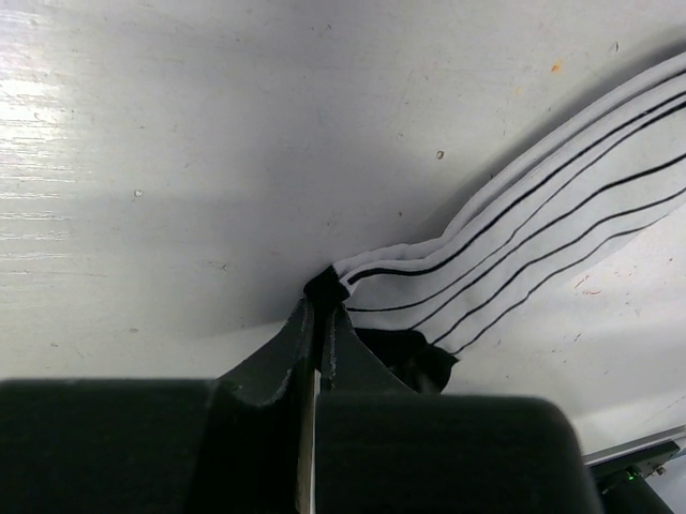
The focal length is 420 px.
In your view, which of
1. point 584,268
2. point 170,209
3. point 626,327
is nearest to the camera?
point 170,209

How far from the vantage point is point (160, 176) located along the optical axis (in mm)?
105

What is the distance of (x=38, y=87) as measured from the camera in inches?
3.36

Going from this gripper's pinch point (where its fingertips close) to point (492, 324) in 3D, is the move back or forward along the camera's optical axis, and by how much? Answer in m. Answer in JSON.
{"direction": "forward", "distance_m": 0.043}

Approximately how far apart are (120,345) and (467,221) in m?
0.122

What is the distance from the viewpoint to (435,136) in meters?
0.126

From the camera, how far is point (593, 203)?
158 mm

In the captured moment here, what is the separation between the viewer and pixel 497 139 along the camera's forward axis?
0.440 feet

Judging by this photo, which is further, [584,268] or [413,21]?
[584,268]

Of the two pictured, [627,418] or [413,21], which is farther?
[627,418]

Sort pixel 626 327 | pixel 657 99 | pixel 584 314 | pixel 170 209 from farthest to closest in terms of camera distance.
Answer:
1. pixel 626 327
2. pixel 584 314
3. pixel 657 99
4. pixel 170 209

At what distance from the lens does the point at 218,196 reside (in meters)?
0.114

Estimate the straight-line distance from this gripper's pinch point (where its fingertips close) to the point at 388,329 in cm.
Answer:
3.1

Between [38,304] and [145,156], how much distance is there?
5.4 cm

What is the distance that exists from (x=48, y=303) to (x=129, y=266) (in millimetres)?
24

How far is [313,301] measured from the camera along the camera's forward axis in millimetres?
140

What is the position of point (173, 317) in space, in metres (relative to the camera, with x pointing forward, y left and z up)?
(0.133, 0.054, -0.018)

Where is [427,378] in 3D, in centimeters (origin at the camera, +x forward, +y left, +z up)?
(17.3, -3.5, -4.9)

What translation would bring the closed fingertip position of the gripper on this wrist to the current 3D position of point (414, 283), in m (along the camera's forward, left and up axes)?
(0.006, -0.033, 0.009)

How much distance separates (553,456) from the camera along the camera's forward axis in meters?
0.030

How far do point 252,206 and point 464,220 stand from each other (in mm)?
73

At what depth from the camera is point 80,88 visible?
0.088 metres

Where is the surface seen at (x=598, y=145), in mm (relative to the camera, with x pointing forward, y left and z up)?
(142, -88, 39)

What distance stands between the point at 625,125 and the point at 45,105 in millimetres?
167

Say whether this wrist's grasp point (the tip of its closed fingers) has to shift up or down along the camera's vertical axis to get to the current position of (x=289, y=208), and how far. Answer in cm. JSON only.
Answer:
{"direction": "up", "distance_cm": 3.3}

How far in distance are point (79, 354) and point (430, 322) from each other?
0.126 meters
